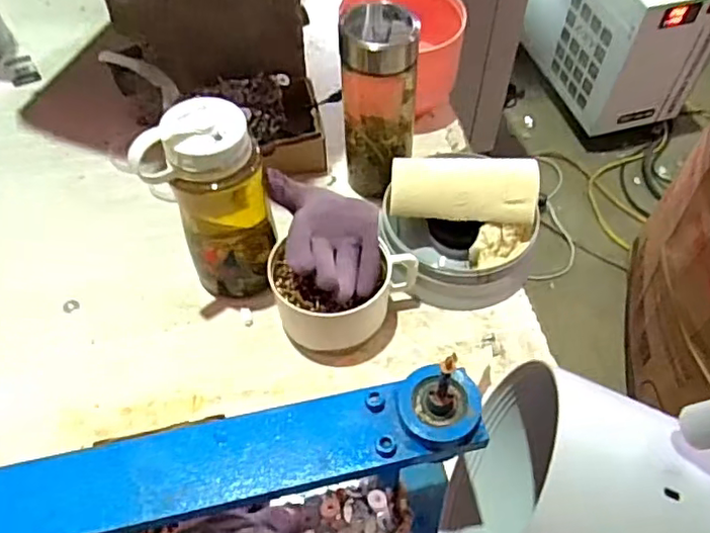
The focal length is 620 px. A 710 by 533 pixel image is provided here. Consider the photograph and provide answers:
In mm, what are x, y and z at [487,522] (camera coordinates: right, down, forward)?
(101, 195, 455)

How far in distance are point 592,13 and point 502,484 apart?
144.4 cm

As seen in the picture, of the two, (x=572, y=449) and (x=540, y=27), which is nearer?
(x=572, y=449)

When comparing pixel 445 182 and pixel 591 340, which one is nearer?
pixel 445 182

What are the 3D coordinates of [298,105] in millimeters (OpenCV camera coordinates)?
(-63, -184, 736)

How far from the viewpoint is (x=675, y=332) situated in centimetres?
100.4

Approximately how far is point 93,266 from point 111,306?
5.6 cm

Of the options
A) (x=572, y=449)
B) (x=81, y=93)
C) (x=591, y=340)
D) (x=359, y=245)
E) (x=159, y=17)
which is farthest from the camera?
(x=591, y=340)

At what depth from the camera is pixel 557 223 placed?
61.47 inches

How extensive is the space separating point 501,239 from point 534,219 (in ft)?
0.123

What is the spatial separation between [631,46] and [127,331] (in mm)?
1346

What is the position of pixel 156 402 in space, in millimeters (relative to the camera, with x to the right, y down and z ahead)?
(-176, 122, 565)

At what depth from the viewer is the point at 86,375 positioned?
584 mm

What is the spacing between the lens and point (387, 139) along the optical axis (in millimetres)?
650

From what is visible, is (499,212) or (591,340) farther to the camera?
(591,340)

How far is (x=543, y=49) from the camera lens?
179.5 centimetres

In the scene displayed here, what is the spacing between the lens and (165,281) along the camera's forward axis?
2.105 feet

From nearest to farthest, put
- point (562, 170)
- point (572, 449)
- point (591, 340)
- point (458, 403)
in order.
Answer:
point (572, 449), point (458, 403), point (591, 340), point (562, 170)

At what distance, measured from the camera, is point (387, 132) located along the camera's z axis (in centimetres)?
64.4

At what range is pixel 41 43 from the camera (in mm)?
865

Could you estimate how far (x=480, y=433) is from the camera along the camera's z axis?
0.356 metres

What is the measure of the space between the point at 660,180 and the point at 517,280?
1286 millimetres

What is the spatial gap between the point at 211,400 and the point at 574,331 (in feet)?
3.407
